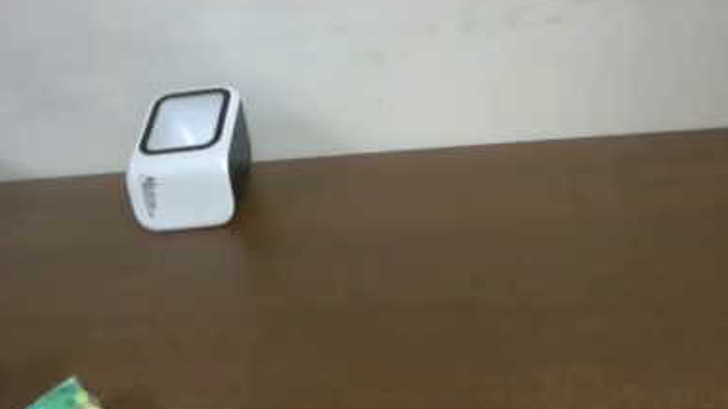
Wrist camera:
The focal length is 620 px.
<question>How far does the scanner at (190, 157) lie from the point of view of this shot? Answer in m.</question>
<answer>0.526 m</answer>
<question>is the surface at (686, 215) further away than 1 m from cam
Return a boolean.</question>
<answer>false</answer>
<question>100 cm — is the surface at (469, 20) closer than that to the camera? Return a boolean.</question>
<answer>true</answer>
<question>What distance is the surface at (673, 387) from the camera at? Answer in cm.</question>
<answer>31.4 cm</answer>
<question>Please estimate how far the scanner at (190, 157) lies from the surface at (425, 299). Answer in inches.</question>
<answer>9.6 in</answer>
